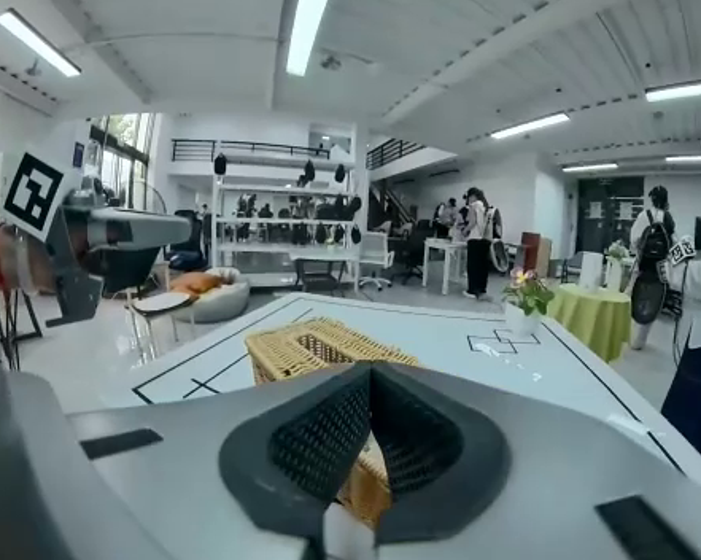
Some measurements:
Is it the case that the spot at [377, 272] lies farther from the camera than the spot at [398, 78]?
yep
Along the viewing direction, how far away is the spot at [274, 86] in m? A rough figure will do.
I'd say 2.5 m.
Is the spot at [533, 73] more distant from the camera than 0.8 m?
yep
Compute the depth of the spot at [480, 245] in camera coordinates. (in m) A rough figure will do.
It's roughly 3.1 m from the lens.
